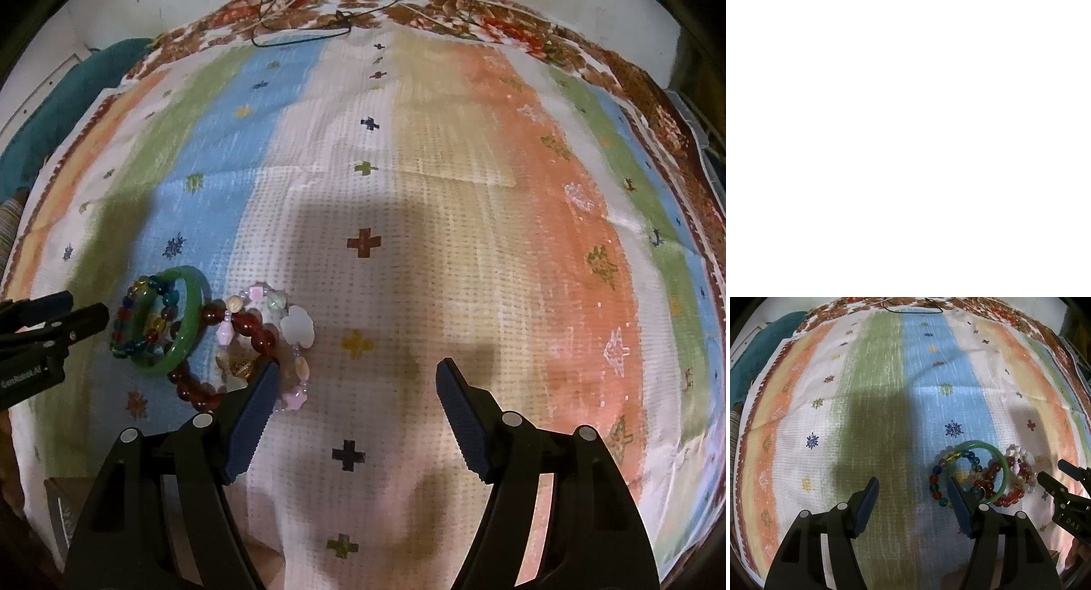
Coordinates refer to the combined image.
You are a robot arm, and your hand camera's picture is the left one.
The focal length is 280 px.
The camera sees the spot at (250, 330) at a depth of 14.3 centimeters.
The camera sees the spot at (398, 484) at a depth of 11.5 centimeters.
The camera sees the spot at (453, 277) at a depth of 15.3 centimeters.
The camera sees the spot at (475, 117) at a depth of 21.3 centimeters.
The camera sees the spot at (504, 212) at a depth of 17.0 centimeters.
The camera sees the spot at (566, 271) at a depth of 15.5 centimeters.
